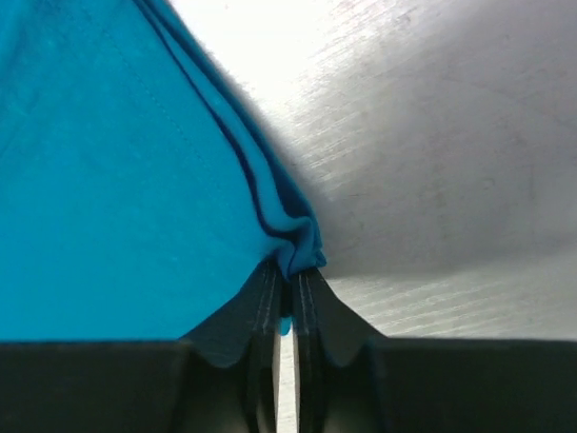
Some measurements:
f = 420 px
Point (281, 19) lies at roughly 10.9 cm from the camera.
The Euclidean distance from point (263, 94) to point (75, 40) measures 6.1 cm.
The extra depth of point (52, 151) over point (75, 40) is 2.4 cm.
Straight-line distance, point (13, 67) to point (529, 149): 16.0 cm.
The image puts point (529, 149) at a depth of 10.8 cm.
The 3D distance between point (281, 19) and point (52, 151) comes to 9.7 cm.
